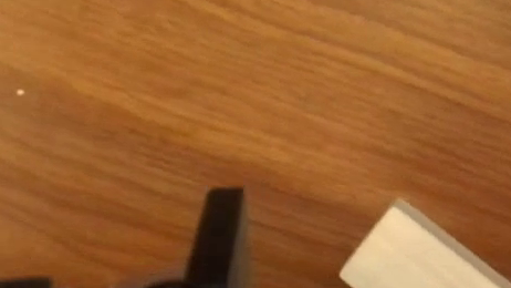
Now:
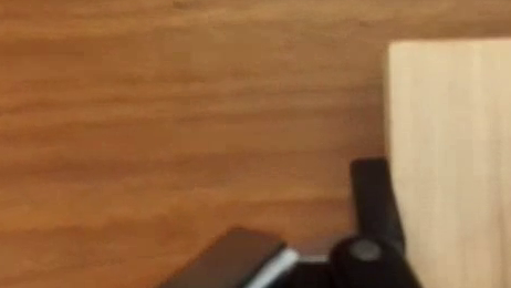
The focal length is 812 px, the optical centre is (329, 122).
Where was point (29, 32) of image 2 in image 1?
out of view
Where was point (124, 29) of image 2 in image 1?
out of view
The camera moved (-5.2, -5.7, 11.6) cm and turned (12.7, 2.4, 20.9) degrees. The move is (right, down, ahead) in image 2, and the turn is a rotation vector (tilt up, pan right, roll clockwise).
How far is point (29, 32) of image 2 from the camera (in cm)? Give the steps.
Same point in image 1: out of view, so can't triangulate
Depth ~ 19.2 cm
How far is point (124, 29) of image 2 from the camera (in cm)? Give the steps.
Same point in image 1: out of view, so can't triangulate
Depth ~ 18.9 cm
